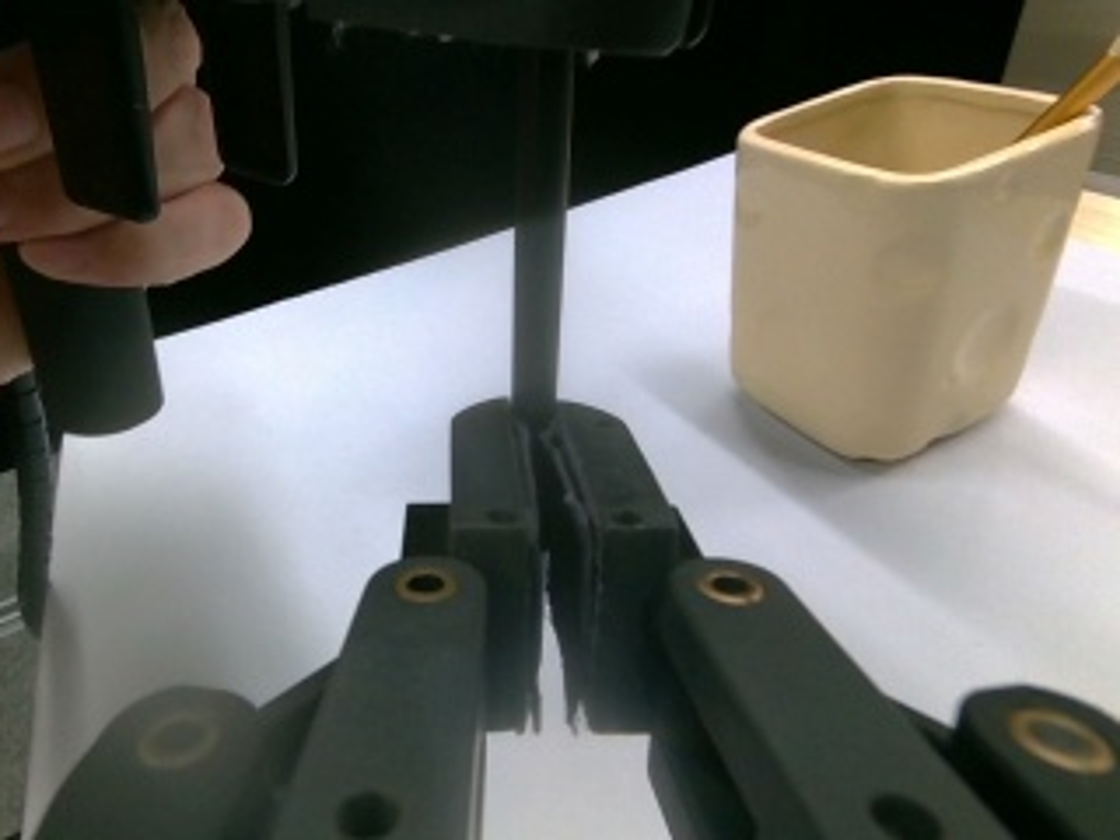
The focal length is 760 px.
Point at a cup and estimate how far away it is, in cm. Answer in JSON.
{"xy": [904, 211], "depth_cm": 21.3}
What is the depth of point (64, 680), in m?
0.264
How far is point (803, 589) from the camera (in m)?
0.238
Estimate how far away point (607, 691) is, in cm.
8.2
